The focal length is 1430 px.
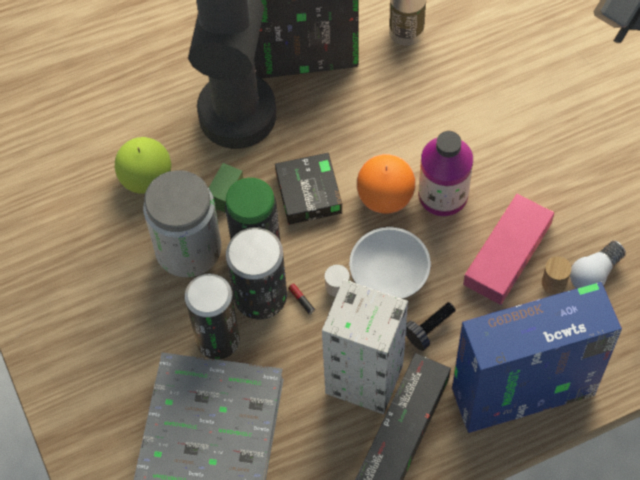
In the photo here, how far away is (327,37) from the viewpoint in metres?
1.833

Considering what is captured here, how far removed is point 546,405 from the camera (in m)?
1.658

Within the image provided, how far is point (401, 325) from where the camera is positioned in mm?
1556

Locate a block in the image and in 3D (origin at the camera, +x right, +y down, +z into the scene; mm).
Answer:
[508,249], at (230, 12, 1739)

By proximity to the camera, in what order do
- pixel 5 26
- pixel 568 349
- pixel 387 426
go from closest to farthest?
pixel 568 349 → pixel 387 426 → pixel 5 26

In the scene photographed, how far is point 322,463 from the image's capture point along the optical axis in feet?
5.415

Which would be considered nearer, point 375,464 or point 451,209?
point 375,464

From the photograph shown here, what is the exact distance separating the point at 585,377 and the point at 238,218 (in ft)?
1.437

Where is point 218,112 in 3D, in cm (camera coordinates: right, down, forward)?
(-13.0, -16.3, 182.1)

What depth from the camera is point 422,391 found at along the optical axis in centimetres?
164.8

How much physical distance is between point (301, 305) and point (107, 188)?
30.2cm

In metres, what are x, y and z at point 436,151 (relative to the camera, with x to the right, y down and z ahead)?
(0.140, -0.106, 1.708)

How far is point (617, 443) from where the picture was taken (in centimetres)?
255.8

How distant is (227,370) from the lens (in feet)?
5.483

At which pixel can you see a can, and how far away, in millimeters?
(212, 316), 1598 millimeters

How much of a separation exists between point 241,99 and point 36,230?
307 millimetres

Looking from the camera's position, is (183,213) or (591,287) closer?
(591,287)

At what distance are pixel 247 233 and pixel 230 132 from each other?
213 millimetres

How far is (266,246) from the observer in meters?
1.645
